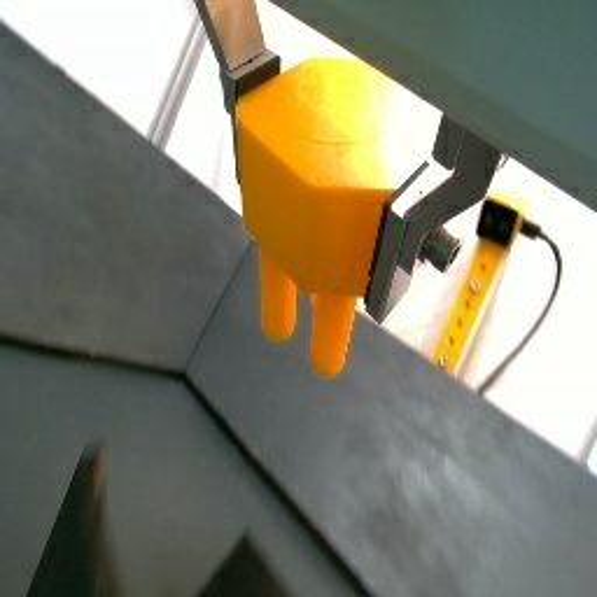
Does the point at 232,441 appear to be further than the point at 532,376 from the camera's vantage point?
No

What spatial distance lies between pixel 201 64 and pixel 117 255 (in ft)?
2.390

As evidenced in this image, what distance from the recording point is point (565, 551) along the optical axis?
10.92 inches

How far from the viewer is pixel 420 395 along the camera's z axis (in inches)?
14.68

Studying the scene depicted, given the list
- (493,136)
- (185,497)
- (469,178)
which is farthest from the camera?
(185,497)

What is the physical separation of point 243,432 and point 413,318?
0.281 m

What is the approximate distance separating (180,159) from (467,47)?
3.042ft

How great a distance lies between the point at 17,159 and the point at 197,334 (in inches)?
8.29

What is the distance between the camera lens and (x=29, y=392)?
0.791 ft

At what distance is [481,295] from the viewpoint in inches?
17.45

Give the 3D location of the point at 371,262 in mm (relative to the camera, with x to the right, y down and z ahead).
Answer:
(27, -10, 122)

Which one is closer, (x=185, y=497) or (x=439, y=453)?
(x=185, y=497)

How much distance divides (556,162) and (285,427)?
0.316 m

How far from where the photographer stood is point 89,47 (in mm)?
812

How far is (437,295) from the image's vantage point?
502 millimetres

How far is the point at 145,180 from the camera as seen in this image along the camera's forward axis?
1.338ft

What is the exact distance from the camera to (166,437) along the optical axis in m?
0.296

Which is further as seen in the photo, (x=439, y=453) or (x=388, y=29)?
(x=439, y=453)

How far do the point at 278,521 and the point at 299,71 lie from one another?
24.9cm

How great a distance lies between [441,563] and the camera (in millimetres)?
273

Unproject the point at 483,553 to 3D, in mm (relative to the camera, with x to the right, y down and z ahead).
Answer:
(147, 146, 277)

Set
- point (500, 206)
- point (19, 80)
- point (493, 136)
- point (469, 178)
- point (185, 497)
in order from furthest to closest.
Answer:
point (500, 206) → point (19, 80) → point (185, 497) → point (469, 178) → point (493, 136)

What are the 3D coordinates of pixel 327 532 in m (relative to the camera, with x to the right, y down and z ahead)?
(0.029, 0.138, 0.289)
